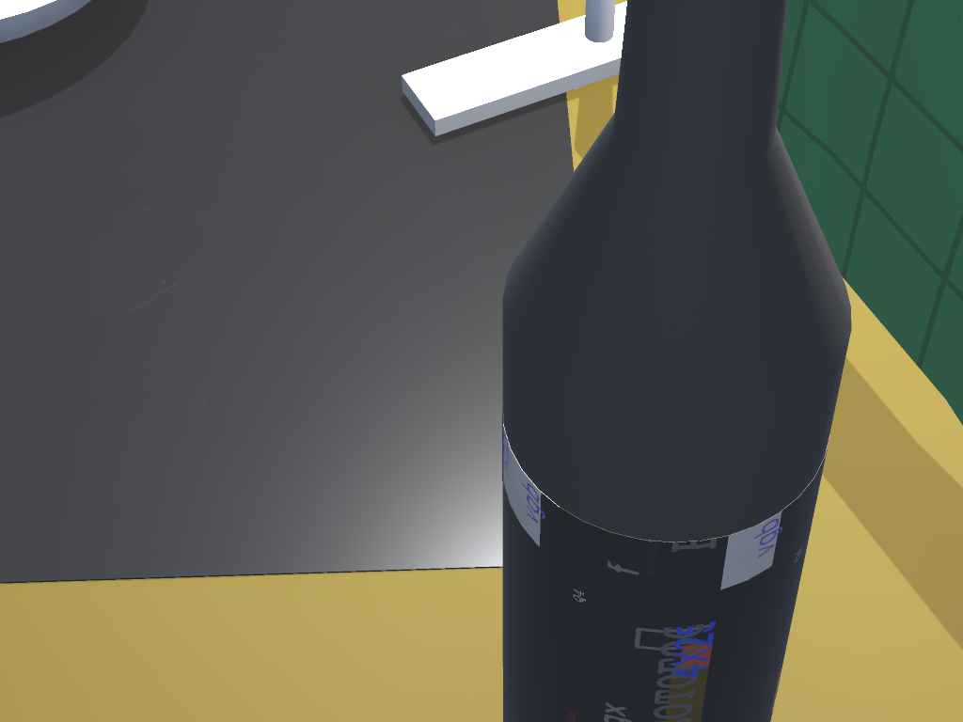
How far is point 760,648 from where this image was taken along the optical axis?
459 mm

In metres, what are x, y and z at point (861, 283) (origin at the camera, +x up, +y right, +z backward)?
(0.025, 0.121, -0.594)

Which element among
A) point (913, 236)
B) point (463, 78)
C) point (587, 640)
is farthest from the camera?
point (463, 78)

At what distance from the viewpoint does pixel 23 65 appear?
75.4 centimetres

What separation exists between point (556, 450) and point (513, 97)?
0.344 meters

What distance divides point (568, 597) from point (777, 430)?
3.03 inches

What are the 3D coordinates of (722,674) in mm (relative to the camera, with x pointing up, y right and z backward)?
(-77, 59, -457)

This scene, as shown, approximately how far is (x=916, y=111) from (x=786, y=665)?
0.555 feet

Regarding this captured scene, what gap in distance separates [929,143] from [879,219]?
4.1cm

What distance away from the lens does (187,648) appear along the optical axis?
0.570m

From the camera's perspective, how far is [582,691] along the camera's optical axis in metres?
0.465

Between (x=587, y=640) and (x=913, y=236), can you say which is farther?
(x=913, y=236)

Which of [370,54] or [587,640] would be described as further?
[370,54]

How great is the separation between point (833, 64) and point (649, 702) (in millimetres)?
215

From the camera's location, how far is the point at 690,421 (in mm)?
382

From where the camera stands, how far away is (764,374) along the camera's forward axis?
0.381 meters

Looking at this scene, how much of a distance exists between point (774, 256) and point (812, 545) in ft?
0.786

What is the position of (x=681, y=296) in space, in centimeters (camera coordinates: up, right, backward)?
(1.3, 4.0, -37.0)

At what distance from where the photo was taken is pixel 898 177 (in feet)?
1.822

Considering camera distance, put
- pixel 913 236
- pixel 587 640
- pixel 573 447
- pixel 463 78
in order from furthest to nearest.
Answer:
pixel 463 78 > pixel 913 236 > pixel 587 640 > pixel 573 447

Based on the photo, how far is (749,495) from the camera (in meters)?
0.403

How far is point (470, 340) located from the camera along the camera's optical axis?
0.652 meters

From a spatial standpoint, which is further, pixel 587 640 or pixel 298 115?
pixel 298 115
